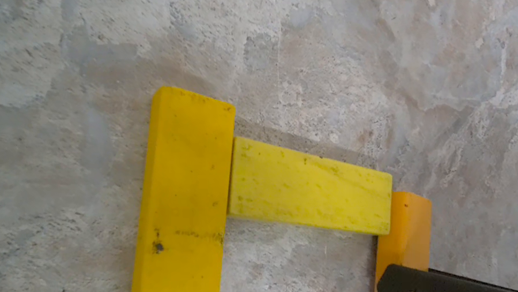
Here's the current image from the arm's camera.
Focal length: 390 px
(1) Set the gripper width for the yellow side bar at <295, 187>: how wide is it?
Solution: 2.7 cm
(2) How far into the scene is the yellow side bar at <295, 187>, counting from the camera?
Solution: 15.9 cm
